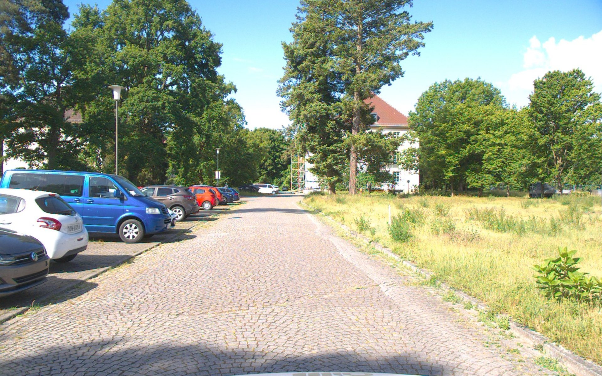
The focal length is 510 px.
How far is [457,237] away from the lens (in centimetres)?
1246

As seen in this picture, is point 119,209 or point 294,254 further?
point 119,209

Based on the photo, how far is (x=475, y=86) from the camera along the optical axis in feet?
254

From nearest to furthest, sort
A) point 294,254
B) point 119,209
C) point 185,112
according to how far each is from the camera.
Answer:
point 294,254
point 119,209
point 185,112

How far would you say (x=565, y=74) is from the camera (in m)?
45.4

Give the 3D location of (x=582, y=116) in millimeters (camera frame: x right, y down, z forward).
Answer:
(23813, -5608, 43571)

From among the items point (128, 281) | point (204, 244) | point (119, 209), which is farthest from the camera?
point (119, 209)

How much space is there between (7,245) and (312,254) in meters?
6.33

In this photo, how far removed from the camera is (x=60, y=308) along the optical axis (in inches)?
265

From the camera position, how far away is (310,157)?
185 ft

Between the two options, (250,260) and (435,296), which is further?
(250,260)

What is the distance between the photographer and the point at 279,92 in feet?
197

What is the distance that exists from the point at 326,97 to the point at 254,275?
49552 millimetres

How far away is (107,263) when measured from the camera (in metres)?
10.9

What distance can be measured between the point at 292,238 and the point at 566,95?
1522 inches

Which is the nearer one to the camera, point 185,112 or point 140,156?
point 140,156

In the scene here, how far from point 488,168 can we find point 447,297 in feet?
165

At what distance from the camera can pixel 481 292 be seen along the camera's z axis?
7092mm

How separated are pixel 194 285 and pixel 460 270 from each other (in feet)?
14.1

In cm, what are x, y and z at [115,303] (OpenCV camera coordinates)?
(-258, 154, 687)

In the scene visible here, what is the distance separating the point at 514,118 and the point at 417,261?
50932mm

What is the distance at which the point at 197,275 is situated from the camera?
29.0 feet

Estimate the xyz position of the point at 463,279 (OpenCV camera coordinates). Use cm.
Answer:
(243, 140, 780)
